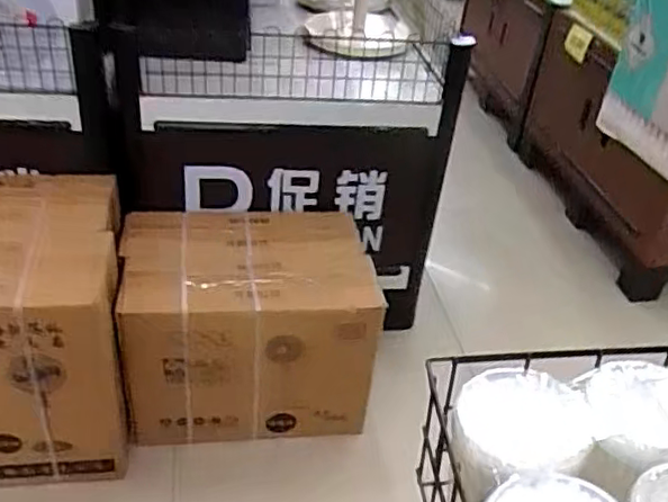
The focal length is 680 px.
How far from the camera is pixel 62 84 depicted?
1444 millimetres

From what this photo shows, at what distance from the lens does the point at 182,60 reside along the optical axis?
1.552 meters

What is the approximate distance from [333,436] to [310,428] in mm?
61

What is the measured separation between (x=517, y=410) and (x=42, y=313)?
1.006 metres

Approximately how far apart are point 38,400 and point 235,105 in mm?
739

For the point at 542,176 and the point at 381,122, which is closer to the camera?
the point at 381,122

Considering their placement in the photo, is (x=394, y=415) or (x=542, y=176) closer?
(x=394, y=415)

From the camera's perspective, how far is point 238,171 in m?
1.616

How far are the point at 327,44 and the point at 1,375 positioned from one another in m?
1.002

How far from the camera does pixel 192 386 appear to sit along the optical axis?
1.486m

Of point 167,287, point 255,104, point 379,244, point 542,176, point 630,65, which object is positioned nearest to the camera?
point 630,65

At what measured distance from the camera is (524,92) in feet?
8.891

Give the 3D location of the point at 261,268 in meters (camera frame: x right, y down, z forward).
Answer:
(-0.159, 0.038, 1.490)

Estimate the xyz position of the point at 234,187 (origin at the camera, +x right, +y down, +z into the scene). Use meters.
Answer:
(-0.239, -0.152, 1.635)

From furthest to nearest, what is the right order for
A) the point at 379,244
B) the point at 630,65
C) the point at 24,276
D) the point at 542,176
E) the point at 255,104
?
the point at 542,176
the point at 379,244
the point at 255,104
the point at 24,276
the point at 630,65

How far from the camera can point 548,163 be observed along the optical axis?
8.526 ft

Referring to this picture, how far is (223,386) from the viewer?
4.925 ft

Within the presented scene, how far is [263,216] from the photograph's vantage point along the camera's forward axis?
1634 millimetres

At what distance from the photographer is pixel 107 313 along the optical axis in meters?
1.248

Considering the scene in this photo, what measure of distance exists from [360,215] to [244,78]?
0.465 metres

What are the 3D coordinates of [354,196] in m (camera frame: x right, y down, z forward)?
(0.052, -0.137, 1.712)

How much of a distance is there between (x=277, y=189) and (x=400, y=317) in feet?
1.806

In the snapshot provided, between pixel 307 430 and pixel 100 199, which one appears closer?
pixel 100 199
